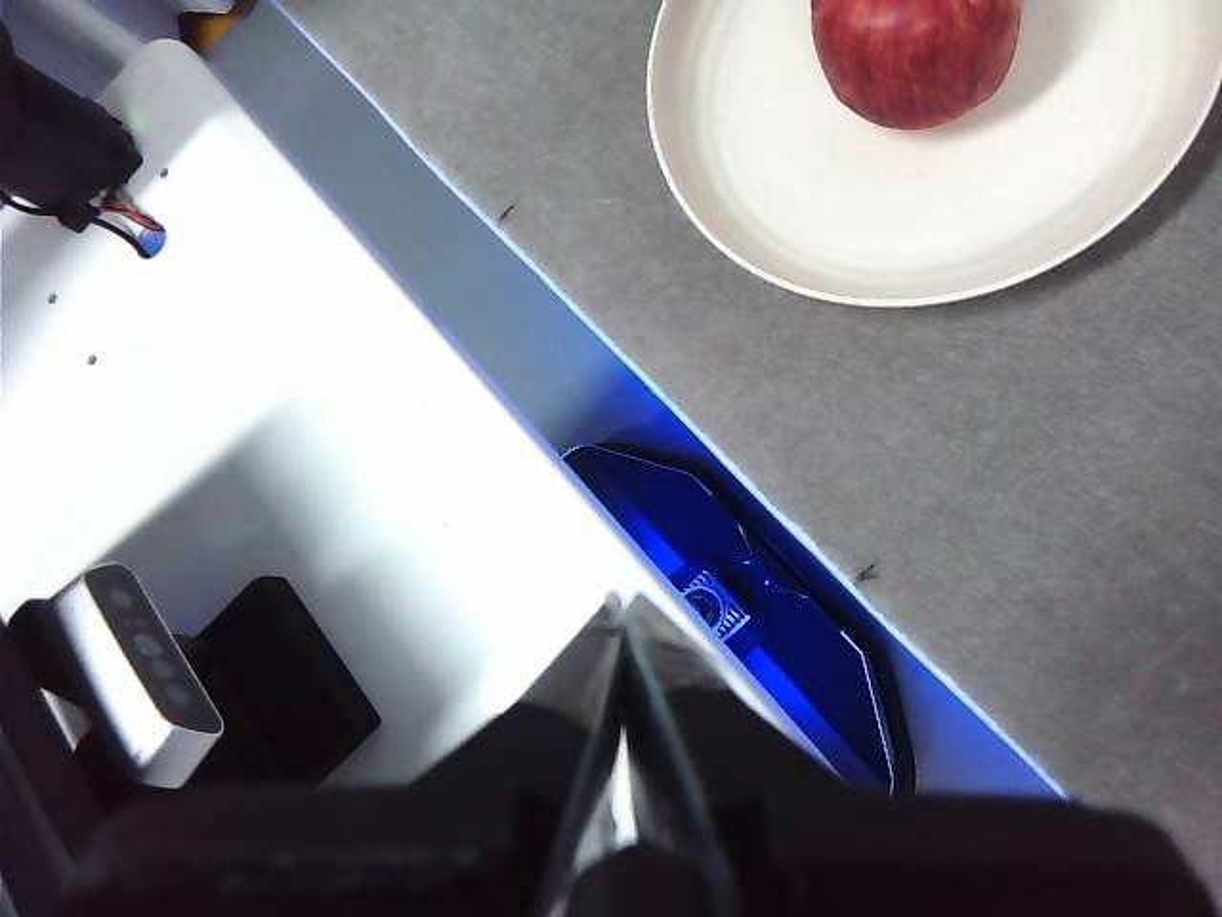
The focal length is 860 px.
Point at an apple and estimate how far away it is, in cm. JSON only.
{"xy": [917, 56], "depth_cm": 27.7}
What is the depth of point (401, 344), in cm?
38.8
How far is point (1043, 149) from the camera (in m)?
0.311
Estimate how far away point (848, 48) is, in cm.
28.7
